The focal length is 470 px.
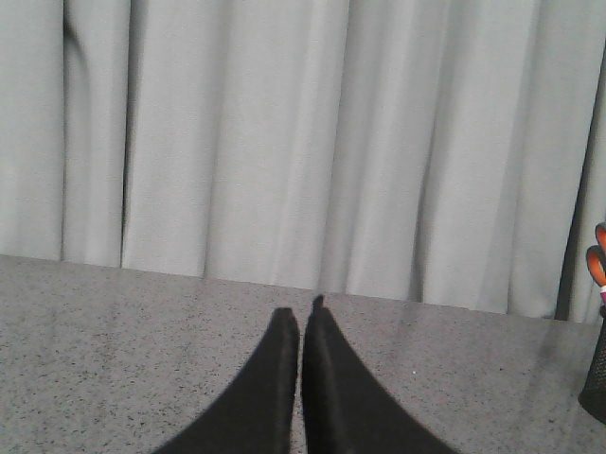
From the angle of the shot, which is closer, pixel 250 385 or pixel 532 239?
pixel 250 385

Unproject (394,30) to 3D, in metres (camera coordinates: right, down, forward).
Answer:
(0.113, -0.222, 0.587)

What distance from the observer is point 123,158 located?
0.586 meters

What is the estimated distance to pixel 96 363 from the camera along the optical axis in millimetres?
391

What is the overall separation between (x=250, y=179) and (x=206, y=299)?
0.172 m

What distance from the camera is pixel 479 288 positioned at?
67.1 centimetres

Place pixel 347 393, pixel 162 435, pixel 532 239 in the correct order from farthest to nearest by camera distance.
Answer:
pixel 532 239 → pixel 162 435 → pixel 347 393

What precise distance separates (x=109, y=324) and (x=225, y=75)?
0.332 meters

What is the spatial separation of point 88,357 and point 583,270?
681 millimetres

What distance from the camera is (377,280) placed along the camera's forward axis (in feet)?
2.150

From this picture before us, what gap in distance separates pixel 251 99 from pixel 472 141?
0.302 meters

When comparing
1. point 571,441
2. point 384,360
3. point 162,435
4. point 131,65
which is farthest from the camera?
point 131,65

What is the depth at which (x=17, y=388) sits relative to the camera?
0.347 m

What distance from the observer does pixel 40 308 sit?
469mm

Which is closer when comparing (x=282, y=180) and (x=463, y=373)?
(x=463, y=373)

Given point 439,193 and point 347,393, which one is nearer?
point 347,393

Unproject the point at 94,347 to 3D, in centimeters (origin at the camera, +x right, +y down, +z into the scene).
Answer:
(-18.4, 12.3, 41.5)

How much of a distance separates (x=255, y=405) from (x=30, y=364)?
0.383 metres

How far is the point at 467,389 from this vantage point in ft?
1.476

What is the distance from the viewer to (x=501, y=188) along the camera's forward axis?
63.5 cm

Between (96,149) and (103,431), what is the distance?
1.175 ft

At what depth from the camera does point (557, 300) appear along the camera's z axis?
0.740 meters

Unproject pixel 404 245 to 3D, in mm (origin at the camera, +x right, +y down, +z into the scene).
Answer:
(142, 52, 655)
